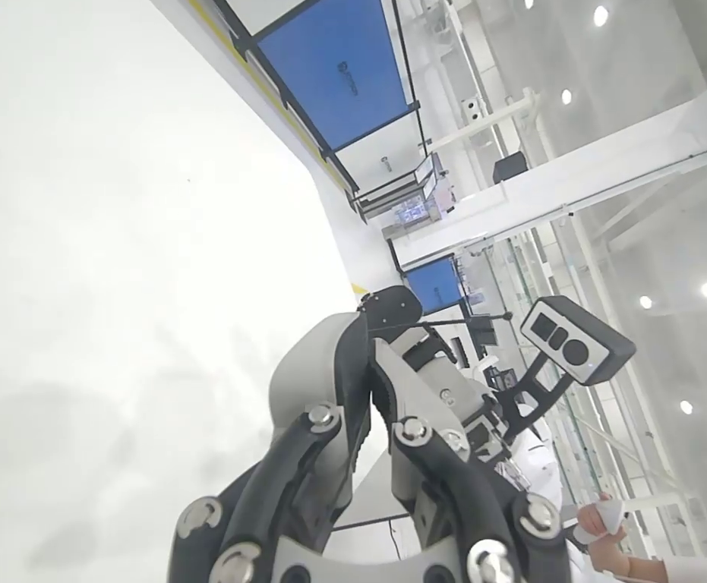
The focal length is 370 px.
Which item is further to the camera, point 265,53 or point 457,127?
point 457,127

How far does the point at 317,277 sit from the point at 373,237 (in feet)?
13.024

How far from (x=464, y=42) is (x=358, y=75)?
252.1cm

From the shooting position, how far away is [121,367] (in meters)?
0.206

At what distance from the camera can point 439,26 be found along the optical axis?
4.462 m

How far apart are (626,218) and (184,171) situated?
5.016m

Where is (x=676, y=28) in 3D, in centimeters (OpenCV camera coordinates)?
(265.4, -215.8, 293.7)

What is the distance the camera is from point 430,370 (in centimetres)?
24.9

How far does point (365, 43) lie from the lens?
2.773 metres

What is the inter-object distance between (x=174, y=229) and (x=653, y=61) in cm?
448.9

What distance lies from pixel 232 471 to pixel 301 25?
3006mm

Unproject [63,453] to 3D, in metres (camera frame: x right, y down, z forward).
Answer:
(-0.141, 0.078, 0.160)

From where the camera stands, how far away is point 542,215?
12.337 feet

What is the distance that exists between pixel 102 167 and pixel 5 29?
8.5 centimetres

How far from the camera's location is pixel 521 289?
4.902 meters

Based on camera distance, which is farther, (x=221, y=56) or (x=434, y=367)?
(x=221, y=56)

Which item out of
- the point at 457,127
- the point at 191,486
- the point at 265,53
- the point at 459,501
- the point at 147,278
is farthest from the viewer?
the point at 457,127

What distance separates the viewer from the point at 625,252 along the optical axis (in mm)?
4070

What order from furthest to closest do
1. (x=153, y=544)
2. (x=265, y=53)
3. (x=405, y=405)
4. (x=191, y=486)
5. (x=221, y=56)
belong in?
(x=265, y=53) > (x=221, y=56) > (x=191, y=486) > (x=153, y=544) > (x=405, y=405)

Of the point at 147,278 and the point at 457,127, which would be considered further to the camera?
the point at 457,127

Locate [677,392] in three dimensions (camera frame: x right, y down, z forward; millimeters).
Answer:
(3826, 1180, 3681)

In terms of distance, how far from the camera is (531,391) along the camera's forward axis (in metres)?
0.273

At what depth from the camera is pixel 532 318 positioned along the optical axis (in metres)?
0.254
